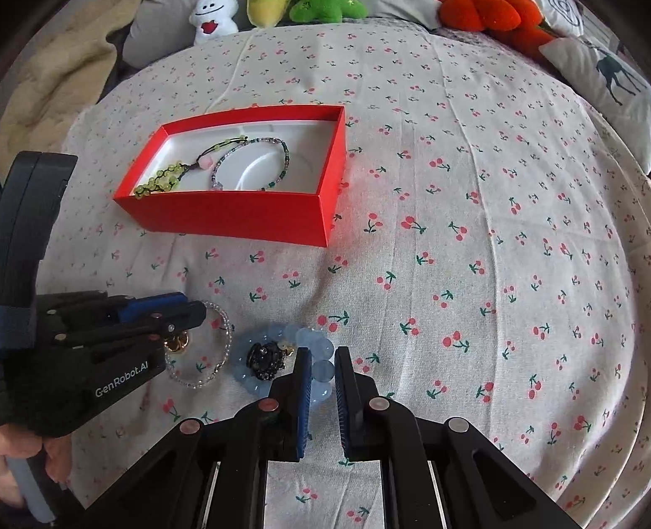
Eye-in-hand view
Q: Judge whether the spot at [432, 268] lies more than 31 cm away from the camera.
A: no
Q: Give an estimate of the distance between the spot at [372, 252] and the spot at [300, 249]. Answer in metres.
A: 0.050 m
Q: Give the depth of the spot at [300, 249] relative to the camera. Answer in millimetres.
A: 179 mm
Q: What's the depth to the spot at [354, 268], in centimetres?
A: 16.5 cm
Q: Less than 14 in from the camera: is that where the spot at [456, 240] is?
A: yes
